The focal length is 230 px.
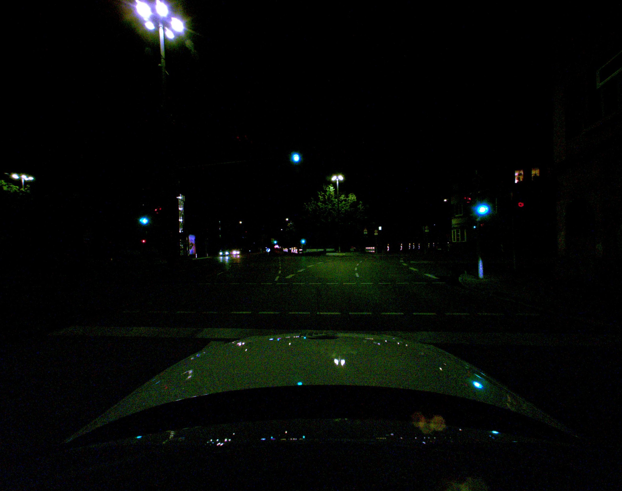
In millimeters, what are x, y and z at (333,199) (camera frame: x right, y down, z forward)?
(3259, -7785, 40731)

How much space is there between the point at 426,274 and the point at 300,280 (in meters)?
6.12

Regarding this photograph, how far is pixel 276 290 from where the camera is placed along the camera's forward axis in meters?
8.12

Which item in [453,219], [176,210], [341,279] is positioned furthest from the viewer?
[176,210]

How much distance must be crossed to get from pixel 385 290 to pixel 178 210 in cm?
7425

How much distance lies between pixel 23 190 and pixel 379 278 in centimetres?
4516

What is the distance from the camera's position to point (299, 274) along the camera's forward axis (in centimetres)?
1284

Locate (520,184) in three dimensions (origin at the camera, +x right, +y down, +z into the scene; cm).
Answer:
(2220, -642, 2518)

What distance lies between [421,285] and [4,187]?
47.1 meters

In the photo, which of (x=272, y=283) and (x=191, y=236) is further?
(x=191, y=236)

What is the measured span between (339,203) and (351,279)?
37.2 meters

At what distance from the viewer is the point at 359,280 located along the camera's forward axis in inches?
396

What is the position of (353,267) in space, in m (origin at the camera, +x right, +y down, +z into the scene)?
(2.59, 1.56, 15.87)

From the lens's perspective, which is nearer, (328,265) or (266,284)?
(266,284)

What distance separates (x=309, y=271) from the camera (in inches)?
564

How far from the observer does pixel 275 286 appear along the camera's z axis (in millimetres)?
9000

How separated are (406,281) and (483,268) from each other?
20.6ft

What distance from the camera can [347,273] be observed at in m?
12.4

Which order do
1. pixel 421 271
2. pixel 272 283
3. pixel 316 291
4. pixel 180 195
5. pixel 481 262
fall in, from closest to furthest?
pixel 316 291
pixel 272 283
pixel 180 195
pixel 421 271
pixel 481 262

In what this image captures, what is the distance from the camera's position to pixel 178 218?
220 ft

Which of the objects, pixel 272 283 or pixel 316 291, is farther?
pixel 272 283

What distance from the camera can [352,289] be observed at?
26.7 feet

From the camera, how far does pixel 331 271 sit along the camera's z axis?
13.5 m
